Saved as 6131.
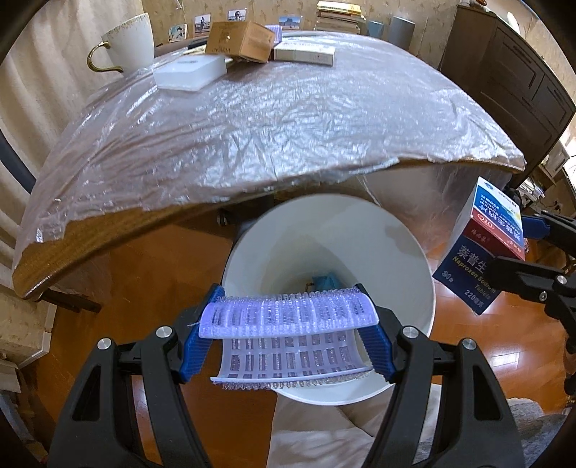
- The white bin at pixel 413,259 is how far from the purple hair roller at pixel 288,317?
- Around 0.258 m.
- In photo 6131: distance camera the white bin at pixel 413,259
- Around 0.270 m.
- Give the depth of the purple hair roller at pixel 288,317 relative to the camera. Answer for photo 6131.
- Around 0.082 m.
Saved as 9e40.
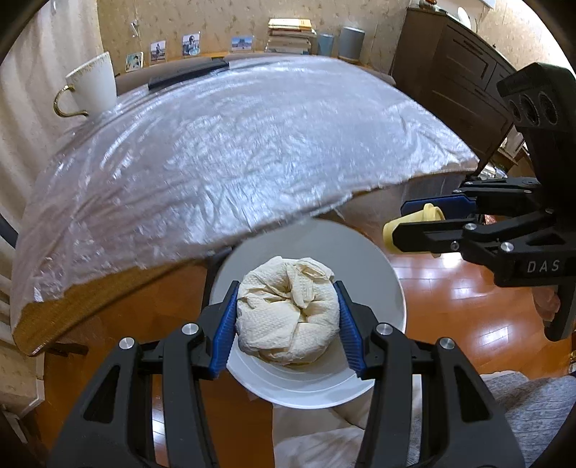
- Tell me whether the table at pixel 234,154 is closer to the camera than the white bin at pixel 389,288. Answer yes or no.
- Yes.
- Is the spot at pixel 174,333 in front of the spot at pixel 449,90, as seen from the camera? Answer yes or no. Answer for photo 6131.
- Yes.
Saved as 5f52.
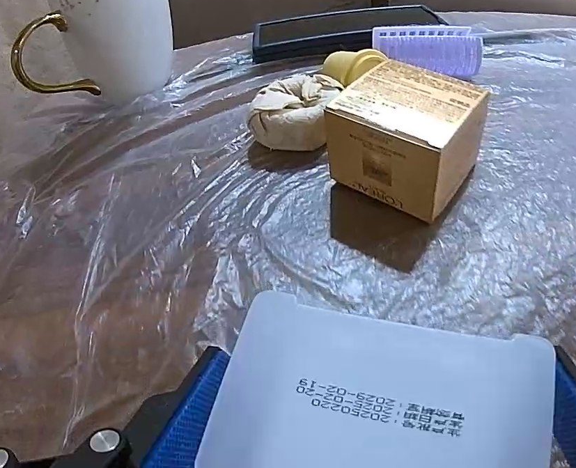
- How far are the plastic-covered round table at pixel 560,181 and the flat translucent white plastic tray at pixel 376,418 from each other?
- Around 0.172 m.
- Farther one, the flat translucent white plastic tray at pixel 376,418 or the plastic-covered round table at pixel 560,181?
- The plastic-covered round table.
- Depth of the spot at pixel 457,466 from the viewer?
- Around 0.079 m.
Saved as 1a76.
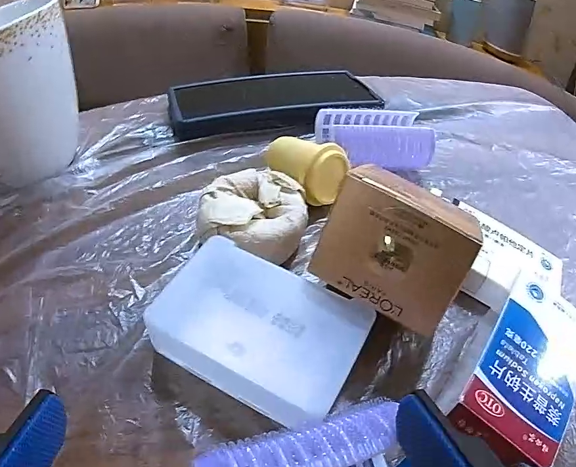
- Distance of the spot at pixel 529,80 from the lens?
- Around 0.918 m.
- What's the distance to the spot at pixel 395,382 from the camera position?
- Around 0.159 m.
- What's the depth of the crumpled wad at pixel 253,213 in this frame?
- Around 0.185 m.
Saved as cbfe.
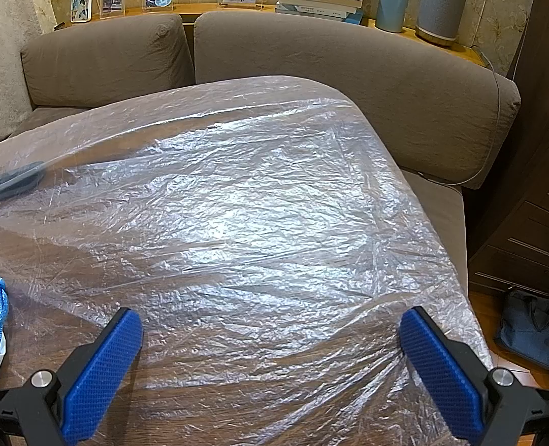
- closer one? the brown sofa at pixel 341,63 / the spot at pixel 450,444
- The spot at pixel 450,444.
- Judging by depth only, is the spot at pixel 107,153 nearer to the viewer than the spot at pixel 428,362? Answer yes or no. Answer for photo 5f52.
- No.
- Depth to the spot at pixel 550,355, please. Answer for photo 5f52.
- Around 0.090 m.
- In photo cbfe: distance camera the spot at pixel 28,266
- Around 0.121 m.
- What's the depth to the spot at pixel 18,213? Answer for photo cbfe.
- Around 0.142 m.
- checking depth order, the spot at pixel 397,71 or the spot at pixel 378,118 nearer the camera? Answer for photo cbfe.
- The spot at pixel 397,71.
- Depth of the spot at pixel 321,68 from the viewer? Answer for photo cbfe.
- Around 0.733 m.
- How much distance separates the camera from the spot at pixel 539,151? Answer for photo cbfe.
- Around 0.573 m.
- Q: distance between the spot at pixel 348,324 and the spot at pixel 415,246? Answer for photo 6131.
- Around 0.241 m.
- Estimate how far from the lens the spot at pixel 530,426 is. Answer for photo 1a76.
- Around 0.105 m.
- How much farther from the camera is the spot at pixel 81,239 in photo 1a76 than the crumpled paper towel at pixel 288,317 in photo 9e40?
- 0.103 m.
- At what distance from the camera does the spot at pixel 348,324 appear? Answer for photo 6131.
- Around 0.078 m.
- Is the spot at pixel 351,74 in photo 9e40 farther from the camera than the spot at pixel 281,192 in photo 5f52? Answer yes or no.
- Yes.
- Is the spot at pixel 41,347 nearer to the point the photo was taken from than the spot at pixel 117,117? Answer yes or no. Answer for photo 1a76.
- Yes.
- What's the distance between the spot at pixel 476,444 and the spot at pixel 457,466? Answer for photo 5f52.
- Around 0.007 m.
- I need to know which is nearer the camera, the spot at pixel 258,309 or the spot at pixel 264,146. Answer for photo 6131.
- The spot at pixel 258,309.
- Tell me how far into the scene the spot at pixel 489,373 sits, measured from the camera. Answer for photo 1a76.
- Around 0.117 m.
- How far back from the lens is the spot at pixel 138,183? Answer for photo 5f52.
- Around 0.240 m.
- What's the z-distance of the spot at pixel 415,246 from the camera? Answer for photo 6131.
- Around 0.264 m.
